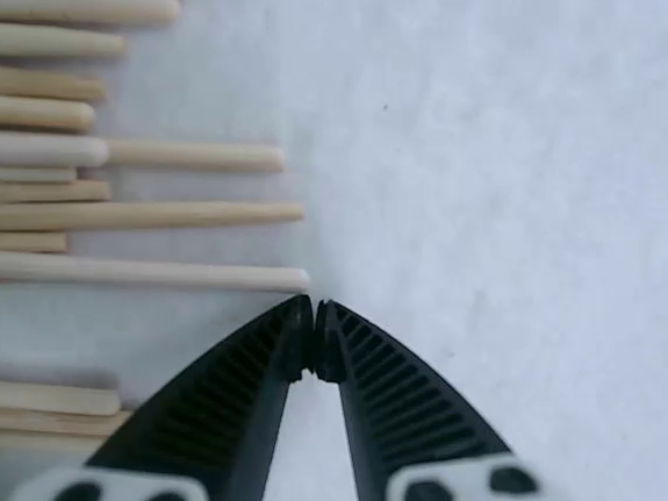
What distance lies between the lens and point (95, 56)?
0.366 ft

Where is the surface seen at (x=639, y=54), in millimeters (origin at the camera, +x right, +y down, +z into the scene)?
(75, -48, 131)

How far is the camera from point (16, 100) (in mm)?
109

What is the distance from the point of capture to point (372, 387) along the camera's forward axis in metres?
0.099

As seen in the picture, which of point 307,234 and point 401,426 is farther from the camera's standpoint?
point 307,234

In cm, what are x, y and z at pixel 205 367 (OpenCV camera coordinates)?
(-2.5, 2.3, 10.2)

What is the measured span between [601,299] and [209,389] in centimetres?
10.5

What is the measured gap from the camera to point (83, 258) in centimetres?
11.7

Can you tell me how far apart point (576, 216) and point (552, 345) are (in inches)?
1.38

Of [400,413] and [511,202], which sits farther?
[511,202]

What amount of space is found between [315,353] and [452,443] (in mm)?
46

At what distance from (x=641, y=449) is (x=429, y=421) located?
3.92 inches

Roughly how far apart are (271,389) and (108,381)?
0.162 feet

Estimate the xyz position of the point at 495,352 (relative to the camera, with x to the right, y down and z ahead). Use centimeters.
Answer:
(4.3, 2.7, 14.1)

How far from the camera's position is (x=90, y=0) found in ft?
0.354

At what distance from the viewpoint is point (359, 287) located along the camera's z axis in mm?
132

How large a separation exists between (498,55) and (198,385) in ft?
0.330

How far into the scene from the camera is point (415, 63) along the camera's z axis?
0.124 metres

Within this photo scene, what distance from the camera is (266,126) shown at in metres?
0.121

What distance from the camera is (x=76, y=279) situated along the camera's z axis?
0.117 m
